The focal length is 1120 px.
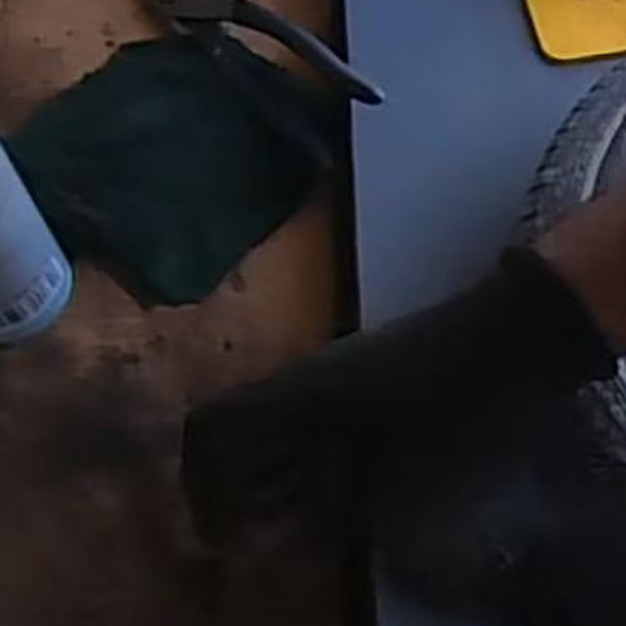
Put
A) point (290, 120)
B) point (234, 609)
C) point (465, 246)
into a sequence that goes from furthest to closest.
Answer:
point (465, 246) > point (290, 120) > point (234, 609)

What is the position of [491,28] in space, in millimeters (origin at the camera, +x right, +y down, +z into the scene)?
(262, -416, 1620)

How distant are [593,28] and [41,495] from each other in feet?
4.430

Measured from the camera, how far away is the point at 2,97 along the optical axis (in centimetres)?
62.9

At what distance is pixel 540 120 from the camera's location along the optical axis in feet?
5.030

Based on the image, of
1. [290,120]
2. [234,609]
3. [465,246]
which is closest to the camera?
[234,609]

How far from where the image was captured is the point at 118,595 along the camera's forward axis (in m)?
0.507

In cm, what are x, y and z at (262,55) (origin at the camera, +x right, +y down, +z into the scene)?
(-2.9, -14.6, 62.8)

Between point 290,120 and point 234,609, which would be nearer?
point 234,609

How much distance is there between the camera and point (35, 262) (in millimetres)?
527

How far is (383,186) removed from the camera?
1.487 m

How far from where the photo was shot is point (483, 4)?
64.55 inches

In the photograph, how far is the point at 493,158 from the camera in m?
1.505

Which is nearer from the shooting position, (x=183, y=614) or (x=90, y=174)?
(x=183, y=614)

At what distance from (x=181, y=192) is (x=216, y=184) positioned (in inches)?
0.73

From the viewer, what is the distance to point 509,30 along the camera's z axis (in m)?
1.626

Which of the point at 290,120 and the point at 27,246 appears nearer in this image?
the point at 27,246

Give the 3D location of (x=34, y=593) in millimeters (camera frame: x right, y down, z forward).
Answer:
(-125, 126, 509)

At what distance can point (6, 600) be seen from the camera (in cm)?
50.8

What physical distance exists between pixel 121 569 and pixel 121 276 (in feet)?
0.487

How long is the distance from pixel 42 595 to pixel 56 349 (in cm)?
12.1

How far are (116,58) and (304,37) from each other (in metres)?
0.126

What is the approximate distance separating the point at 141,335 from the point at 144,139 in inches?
4.30
